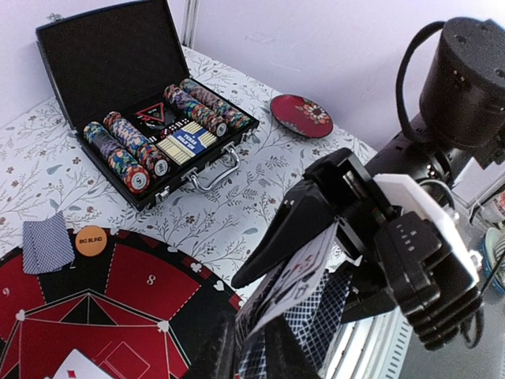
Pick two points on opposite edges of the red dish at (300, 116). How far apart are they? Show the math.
Physical size ≈ 16.0 cm
Edges: (270, 100), (331, 131)
Apparent size = sqrt((331 - 270)^2 + (131 - 100)^2) = 68 px
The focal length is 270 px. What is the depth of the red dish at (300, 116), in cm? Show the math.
Depth = focal length * physical size / apparent size = 270 * 16.0 / 68 = 63.5 cm
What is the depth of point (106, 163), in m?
0.388
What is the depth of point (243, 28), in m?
0.684
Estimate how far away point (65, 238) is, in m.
0.315
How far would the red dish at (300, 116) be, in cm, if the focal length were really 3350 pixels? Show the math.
Depth = focal length * physical size / apparent size = 3350 * 16.0 / 68 = 788.2 cm
